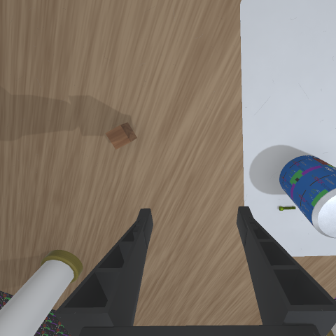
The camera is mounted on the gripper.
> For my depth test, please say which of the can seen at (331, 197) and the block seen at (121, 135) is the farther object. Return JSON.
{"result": "block"}
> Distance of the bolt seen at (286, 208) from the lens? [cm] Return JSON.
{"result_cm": 29.9}
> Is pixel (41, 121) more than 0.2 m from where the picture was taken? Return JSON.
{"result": true}
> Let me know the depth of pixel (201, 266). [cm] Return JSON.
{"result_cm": 39.6}
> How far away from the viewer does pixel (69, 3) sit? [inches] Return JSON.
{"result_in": 10.3}
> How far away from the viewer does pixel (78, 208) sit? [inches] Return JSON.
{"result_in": 15.6}
